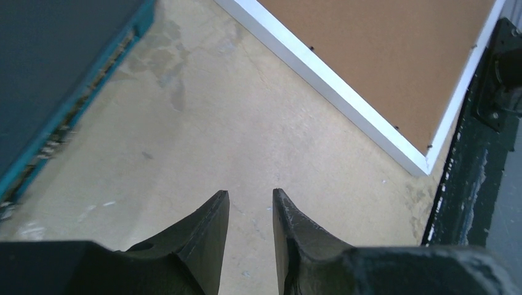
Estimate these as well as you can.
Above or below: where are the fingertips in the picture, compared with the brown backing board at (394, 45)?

below

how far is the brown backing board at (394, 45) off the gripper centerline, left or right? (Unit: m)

0.187 m right

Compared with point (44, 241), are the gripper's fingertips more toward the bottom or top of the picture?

top

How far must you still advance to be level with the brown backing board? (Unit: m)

0.270 m

